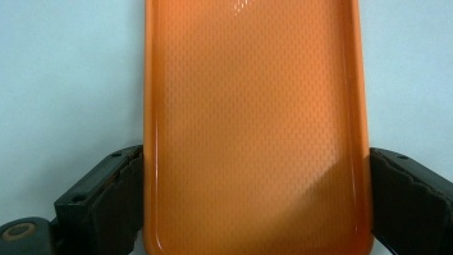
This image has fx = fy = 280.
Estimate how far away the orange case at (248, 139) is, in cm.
8.7
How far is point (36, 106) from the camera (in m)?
0.102
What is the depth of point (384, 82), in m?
0.105
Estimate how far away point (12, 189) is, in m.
0.098
